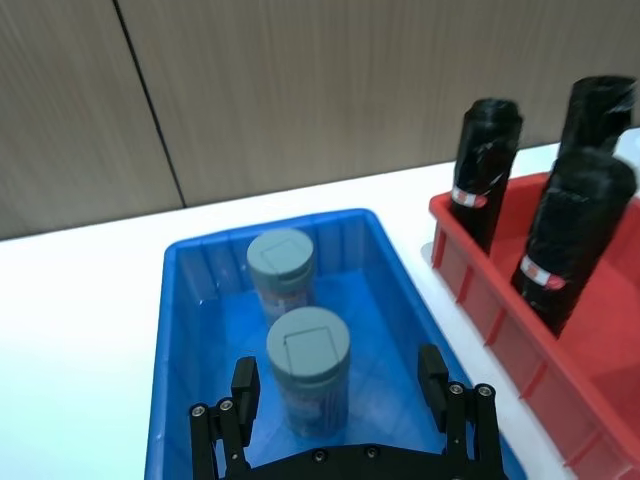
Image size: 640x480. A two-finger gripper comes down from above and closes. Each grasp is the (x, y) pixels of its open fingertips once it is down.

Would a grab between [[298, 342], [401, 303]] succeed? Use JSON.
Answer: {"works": false, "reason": "finger_hits_object"}

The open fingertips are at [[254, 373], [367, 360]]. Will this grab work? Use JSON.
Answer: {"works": true}

